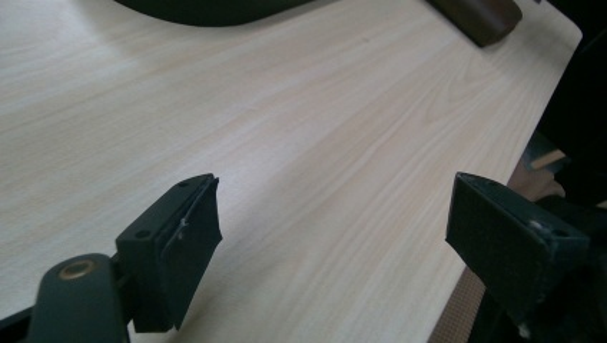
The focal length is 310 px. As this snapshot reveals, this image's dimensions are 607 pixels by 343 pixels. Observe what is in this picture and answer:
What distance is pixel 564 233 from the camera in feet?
0.207

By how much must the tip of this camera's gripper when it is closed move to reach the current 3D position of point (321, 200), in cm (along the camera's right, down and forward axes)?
(0.0, 0.8, 5.1)

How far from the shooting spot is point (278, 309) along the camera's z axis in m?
0.132

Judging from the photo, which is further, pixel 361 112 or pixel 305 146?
pixel 361 112

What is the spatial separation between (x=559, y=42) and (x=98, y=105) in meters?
0.505

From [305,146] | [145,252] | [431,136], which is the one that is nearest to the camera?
[145,252]

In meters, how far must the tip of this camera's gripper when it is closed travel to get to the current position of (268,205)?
0.048

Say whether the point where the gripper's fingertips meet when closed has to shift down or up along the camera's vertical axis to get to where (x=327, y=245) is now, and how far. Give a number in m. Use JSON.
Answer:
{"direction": "down", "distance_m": 0.029}

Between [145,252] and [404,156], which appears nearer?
[145,252]

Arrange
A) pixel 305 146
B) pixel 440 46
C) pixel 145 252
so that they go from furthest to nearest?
pixel 440 46, pixel 305 146, pixel 145 252

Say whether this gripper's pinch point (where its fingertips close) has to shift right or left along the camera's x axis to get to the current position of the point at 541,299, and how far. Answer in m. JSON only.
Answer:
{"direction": "right", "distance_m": 0.040}

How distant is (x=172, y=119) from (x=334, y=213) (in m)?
0.096

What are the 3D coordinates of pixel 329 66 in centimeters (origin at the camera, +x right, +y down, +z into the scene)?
(1.8, -7.4, 21.7)

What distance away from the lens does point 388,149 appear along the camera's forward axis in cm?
19.8

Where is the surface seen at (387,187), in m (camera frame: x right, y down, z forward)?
(0.049, 0.010, 0.183)

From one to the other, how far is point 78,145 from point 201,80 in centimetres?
6.9

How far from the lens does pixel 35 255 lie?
0.369ft

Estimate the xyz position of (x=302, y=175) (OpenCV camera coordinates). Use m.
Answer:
(-0.001, 0.002, 0.168)

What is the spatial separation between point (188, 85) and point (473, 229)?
0.152 meters

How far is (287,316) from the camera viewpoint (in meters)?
0.132

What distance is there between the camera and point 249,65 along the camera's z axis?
0.629ft

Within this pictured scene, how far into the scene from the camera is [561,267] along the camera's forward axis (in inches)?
2.45

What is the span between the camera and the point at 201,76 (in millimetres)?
175

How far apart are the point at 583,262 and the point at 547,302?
0.036ft

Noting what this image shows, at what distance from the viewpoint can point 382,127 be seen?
0.206m

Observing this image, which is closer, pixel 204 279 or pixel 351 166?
pixel 204 279

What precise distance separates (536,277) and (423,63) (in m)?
0.231
